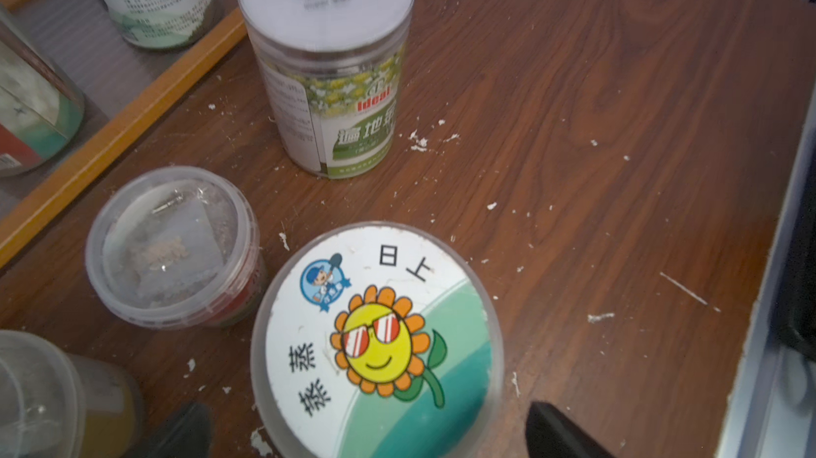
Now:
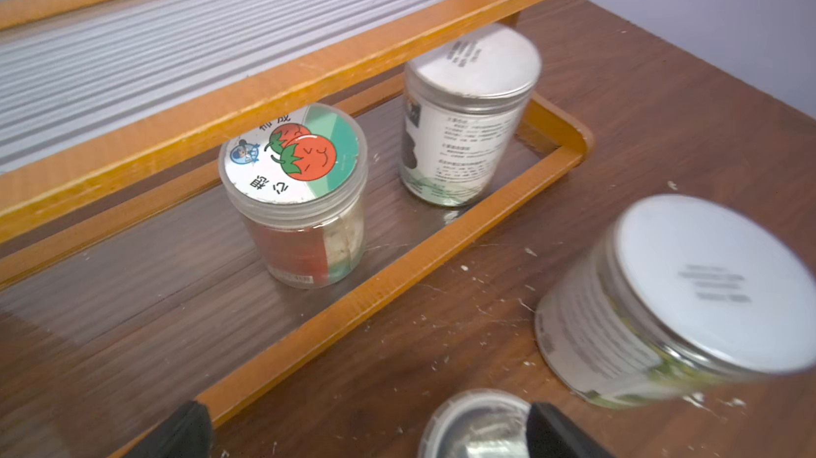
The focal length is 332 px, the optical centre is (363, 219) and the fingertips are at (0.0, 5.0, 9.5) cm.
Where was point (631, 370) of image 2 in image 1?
[307, 116]
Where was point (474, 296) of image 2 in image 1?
[223, 129]
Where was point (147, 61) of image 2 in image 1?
out of view
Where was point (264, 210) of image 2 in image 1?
out of view
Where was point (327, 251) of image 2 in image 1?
out of view
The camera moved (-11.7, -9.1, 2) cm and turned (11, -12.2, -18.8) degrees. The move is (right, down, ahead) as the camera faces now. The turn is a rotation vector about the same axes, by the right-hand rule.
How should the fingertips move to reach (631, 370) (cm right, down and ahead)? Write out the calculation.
Same point in image 1: (307, 116)
Lens distortion: small
With the camera's turn undone = (307, 116) rotated by (-11, 12.2, 18.8) degrees = (402, 182)
Disparity in x = 402 - 631 = -229 px
Pixels from centre = 402 - 363 = 39 px
Depth = (focal length * move right - pixels from centre * move ahead) / disparity = (332 * (-11.7) - 39 * 2) / (-229) = (-3884.4 - 78) / (-229) = -3962.4 / (-229) = 17.3 cm
Right of the camera ~ 14.0 cm
Down from the camera ~ 7.3 cm
From the fingertips = (right, down, depth) - fingertips = (14.0, 7.3, 17.3) - (0.0, 5.0, 9.5) = (14.0, 2.3, 7.8) cm
Between the fingers? no
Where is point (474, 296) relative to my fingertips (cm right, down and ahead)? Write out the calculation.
Same point in image 1: (223, 129)
Lens distortion: small
With the camera's turn undone = (223, 129) rotated by (-11, 12.2, 18.8) degrees = (326, 172)
Disparity in x = 326 - 474 = -148 px
Pixels from centre = 326 - 363 = -37 px
Depth = (focal length * move right - pixels from centre * move ahead) / disparity = (332 * (-11.7) - (-37) * 2) / (-148) = (-3884.4 - (-74)) / (-148) = -3810.4 / (-148) = 25.7 cm
Right of the camera ~ 8.6 cm
Down from the camera ~ 5.6 cm
From the fingertips = (right, down, depth) - fingertips = (8.6, 5.6, 25.7) - (0.0, 5.0, 9.5) = (8.6, 0.6, 16.2) cm
Between the fingers? no
